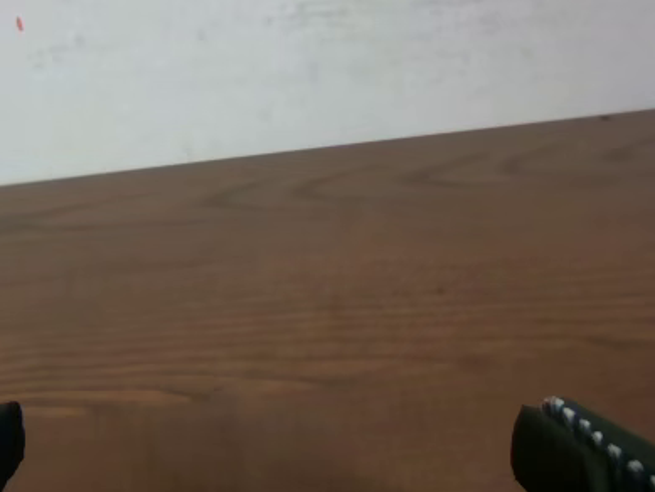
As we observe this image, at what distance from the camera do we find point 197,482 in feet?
0.883

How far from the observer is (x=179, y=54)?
542mm

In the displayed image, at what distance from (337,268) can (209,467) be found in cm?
18.5

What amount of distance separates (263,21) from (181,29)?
0.083 m

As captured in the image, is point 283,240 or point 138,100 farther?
point 138,100

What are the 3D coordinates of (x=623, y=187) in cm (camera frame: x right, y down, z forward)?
(25.8, -5.1, 50.5)

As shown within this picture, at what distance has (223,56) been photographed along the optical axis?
550mm

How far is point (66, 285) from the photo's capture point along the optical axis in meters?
0.415

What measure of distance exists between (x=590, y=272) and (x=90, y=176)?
1.632ft

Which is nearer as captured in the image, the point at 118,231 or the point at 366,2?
the point at 118,231

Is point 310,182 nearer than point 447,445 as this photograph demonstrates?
No

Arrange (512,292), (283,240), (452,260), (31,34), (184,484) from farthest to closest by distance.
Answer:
(31,34), (283,240), (452,260), (512,292), (184,484)

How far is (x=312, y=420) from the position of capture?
11.81 inches

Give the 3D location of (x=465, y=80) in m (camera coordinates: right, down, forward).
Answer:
(0.146, -0.178, 0.600)

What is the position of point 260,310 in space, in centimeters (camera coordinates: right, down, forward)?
(-4.8, 4.5, 38.2)

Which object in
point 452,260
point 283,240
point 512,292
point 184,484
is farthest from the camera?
point 283,240

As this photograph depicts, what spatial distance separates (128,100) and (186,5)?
0.115 metres

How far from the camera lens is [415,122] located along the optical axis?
0.617 m

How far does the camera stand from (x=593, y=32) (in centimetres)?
59.5

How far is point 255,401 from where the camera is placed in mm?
312

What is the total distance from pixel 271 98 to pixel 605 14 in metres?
0.354

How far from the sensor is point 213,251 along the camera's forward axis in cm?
44.8

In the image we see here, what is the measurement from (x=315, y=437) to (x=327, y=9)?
42.1 centimetres
